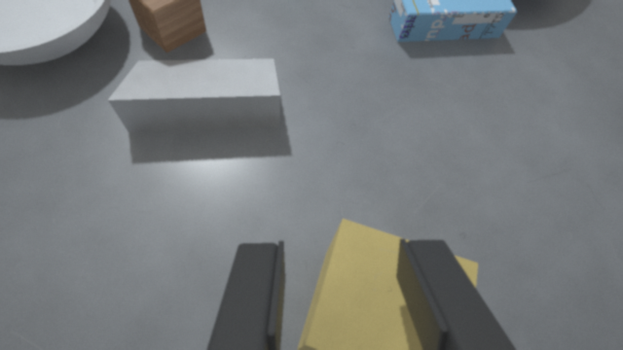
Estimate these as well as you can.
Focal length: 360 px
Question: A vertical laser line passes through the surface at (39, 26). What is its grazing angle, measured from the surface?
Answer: 90 degrees

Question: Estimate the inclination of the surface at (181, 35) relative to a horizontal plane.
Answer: 90 degrees

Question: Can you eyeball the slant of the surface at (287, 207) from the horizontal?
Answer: 0 degrees

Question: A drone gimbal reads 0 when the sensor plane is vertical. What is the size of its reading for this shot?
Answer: 62 degrees

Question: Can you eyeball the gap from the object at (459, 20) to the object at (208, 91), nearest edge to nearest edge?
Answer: 0.083 metres

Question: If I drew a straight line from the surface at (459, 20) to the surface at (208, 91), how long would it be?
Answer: 0.165 metres

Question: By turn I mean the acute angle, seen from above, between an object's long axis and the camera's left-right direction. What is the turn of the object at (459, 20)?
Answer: 9 degrees

